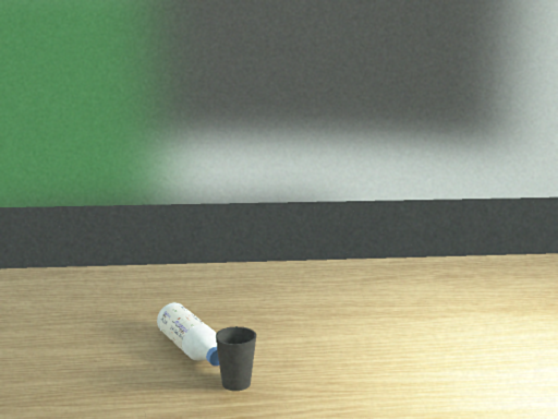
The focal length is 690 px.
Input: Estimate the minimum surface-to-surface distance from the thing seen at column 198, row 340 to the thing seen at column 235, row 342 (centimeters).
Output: About 1.6 cm.
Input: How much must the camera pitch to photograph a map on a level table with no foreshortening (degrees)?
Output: About 75 deg.
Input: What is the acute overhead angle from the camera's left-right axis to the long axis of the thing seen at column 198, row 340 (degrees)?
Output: About 58 deg.
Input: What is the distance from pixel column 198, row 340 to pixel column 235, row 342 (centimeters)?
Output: About 7.4 cm.
